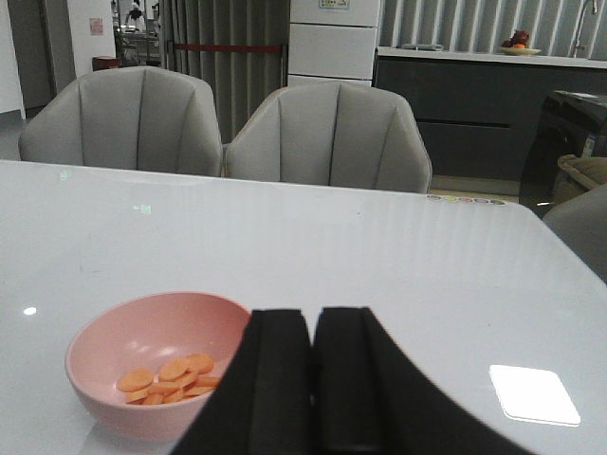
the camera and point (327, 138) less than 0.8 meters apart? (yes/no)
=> No.
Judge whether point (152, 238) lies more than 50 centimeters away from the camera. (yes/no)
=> Yes.
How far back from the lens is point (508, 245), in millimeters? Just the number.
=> 666
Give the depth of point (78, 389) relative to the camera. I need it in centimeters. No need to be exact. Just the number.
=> 30
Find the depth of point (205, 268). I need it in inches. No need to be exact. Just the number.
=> 22
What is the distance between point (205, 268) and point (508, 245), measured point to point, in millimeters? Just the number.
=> 424
